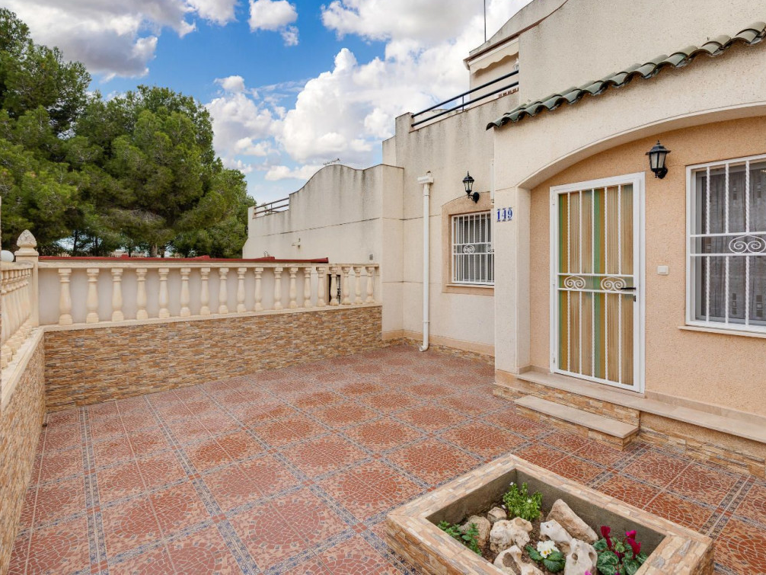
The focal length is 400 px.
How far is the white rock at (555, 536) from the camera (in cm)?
250.2
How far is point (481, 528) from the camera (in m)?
2.69
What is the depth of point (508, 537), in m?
2.54
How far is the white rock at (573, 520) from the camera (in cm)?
262.5
